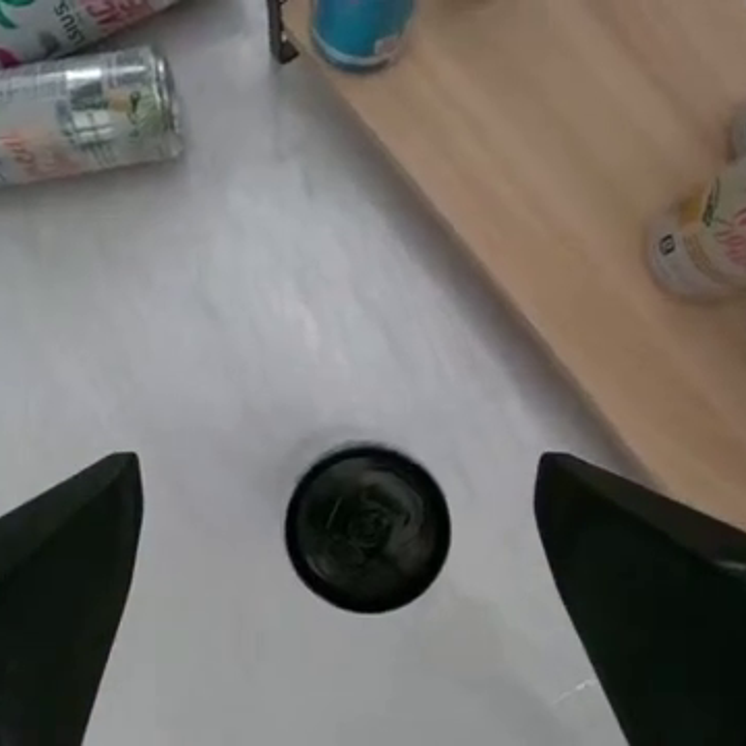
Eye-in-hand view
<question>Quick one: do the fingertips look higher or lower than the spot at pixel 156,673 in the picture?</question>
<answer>higher</answer>
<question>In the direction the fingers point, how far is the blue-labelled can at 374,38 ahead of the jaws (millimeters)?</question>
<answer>249 millimeters</answer>
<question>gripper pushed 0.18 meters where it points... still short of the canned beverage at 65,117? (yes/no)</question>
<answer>yes</answer>
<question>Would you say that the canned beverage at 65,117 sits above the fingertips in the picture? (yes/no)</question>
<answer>yes</answer>
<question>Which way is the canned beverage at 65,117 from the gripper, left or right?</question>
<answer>left</answer>
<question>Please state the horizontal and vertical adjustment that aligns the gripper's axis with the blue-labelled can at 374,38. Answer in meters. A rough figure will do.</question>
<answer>right 0.03 meters, up 0.09 meters</answer>
